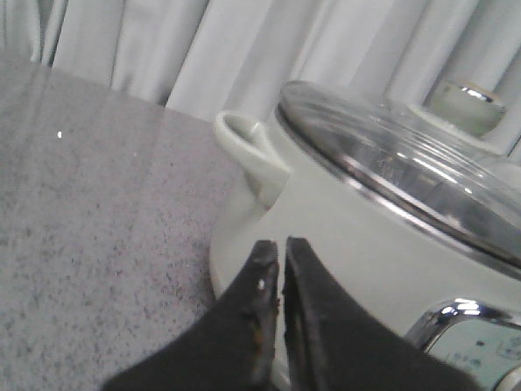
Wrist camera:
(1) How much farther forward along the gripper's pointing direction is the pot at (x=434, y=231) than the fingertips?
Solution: 3.1 inches
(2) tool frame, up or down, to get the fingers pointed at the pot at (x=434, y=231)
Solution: down
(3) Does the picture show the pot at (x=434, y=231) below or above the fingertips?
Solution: above
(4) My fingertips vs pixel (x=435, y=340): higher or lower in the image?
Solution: higher
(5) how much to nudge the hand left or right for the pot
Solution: 2.8 inches to the right
